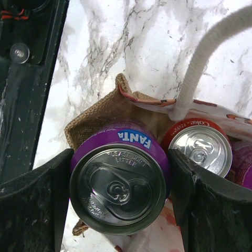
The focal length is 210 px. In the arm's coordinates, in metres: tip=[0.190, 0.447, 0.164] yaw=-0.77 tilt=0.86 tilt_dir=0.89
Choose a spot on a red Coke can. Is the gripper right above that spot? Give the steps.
Red Coke can: pixel (198, 149)
Where the gripper would land: (121, 152)
Gap right in the picture: about 0.061 m
Gap up in the picture: about -0.002 m
Picture right, in the arm's axes = (cos(yaw), sin(yaw)) = (cos(-0.77), sin(-0.77)) = (0.718, -0.696)
Picture up, in the arm's axes = (-sin(yaw), cos(yaw)) = (0.696, 0.718)
Move = gap right * picture right + gap up * picture up = 0.061 * (0.718, -0.696) + (-0.002) * (0.696, 0.718) = (0.042, -0.044) m
Target = tip + move = (0.190, 0.447) + (0.042, -0.044) = (0.232, 0.403) m
Distance to move = sqrt(0.042^2 + (-0.044)^2) = 0.061 m
Lined up (within 0.02 m)? 0.061 >= 0.02, so no
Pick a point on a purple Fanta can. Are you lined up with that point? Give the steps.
Purple Fanta can: pixel (135, 143)
Where the gripper would land: (121, 152)
Gap right in the picture: about 0.011 m
Gap up in the picture: about 0.010 m
Picture right, in the arm's axes = (cos(yaw), sin(yaw)) = (cos(-0.77), sin(-0.77)) = (0.718, -0.696)
Picture up, in the arm's axes = (-sin(yaw), cos(yaw)) = (0.696, 0.718)
Move = gap right * picture right + gap up * picture up = 0.011 * (0.718, -0.696) + 0.010 * (0.696, 0.718) = (0.015, 0.000) m
Target = tip + move = (0.190, 0.447) + (0.015, 0.000) = (0.205, 0.447) m
Distance to move = sqrt(0.015^2 + 0.000^2) = 0.015 m
Lined up (within 0.02 m)? 0.015 < 0.02, so yes
